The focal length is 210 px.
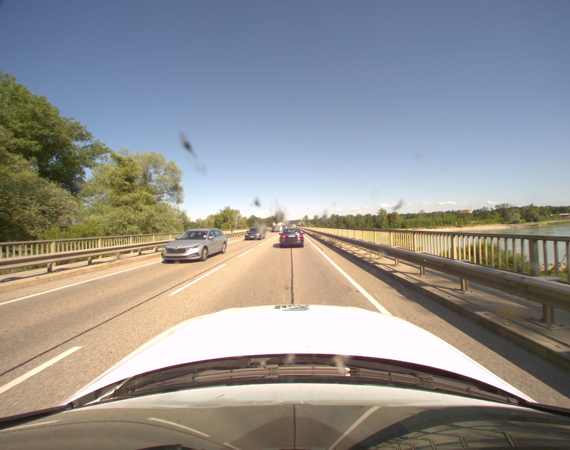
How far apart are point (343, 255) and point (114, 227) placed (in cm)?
2240

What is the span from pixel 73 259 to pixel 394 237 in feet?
40.1

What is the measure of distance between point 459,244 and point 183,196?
35292mm

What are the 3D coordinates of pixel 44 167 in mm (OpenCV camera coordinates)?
(-42968, -9711, 37497)

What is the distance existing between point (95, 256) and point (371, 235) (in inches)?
500

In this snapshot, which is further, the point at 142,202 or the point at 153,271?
the point at 142,202

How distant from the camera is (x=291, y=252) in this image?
12.8 m

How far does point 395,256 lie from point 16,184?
1072 inches

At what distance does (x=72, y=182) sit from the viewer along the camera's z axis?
4403 centimetres

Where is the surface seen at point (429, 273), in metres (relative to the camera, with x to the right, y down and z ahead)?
(3.71, 1.30, 5.63)

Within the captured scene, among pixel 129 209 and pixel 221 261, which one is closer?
pixel 221 261

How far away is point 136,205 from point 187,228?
38.3 ft

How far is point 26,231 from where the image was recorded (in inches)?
698

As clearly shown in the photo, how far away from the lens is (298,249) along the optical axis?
14385mm

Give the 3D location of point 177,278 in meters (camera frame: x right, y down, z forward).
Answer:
(-3.48, 1.71, 6.68)

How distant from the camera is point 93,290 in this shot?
5.56m

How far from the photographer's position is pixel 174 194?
34274 mm

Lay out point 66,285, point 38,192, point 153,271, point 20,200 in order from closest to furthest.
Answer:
point 66,285 < point 153,271 < point 20,200 < point 38,192

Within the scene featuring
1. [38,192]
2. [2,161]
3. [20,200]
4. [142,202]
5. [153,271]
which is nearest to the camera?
[153,271]

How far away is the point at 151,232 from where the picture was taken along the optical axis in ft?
82.2

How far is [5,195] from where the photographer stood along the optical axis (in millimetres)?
13788

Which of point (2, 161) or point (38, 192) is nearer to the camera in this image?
point (38, 192)

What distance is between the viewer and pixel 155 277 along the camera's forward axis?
22.7ft
